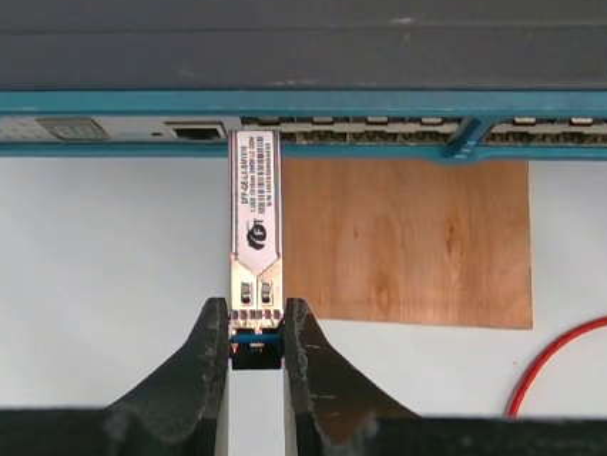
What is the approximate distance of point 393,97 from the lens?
135mm

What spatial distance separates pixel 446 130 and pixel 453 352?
30.4 cm

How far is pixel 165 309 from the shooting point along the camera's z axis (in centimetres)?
43.7

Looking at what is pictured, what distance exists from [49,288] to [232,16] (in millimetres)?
374

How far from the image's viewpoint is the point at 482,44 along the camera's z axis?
13.6 centimetres

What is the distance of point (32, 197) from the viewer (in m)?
0.460

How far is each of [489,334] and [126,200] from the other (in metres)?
0.307

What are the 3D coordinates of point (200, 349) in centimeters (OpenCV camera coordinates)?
(-1.9, 2.3, 10.2)

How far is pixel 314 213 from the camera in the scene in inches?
17.33

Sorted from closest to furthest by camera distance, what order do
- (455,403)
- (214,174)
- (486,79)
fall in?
(486,79), (455,403), (214,174)

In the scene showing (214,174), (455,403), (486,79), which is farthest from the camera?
(214,174)

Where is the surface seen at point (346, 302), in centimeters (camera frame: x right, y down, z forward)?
(3.3, 5.7, 42.5)

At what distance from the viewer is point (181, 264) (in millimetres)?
444

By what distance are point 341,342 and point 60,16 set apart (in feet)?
1.096

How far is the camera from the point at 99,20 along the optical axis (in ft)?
0.457

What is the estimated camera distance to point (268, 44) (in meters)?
0.137

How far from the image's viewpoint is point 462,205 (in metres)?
0.437

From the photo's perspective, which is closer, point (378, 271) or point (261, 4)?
point (261, 4)

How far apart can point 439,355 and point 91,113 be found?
1.143 feet

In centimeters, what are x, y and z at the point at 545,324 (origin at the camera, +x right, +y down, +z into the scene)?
(18.1, 7.2, 42.6)

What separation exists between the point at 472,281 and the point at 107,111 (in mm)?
345

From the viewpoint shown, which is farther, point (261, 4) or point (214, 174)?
point (214, 174)
